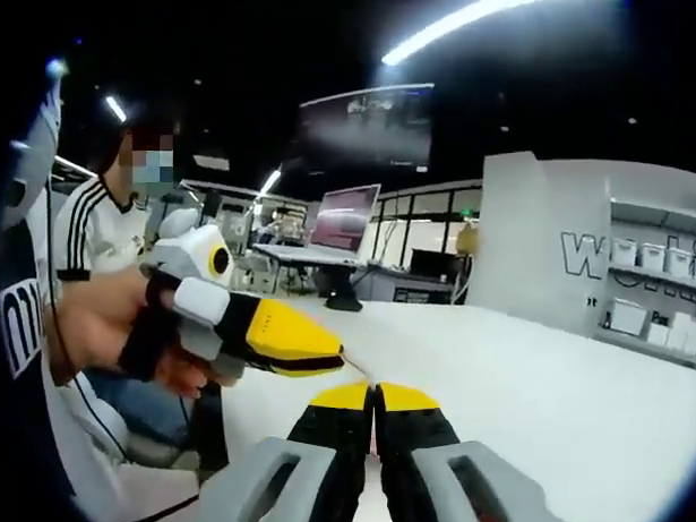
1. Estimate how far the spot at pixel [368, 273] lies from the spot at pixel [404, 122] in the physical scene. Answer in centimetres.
208
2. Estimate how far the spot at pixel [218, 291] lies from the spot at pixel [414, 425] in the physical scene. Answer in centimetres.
11
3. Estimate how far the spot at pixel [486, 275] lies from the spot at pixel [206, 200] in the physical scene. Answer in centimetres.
390
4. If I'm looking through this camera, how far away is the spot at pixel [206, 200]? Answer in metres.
2.99
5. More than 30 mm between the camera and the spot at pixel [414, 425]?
yep
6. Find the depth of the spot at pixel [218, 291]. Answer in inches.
5
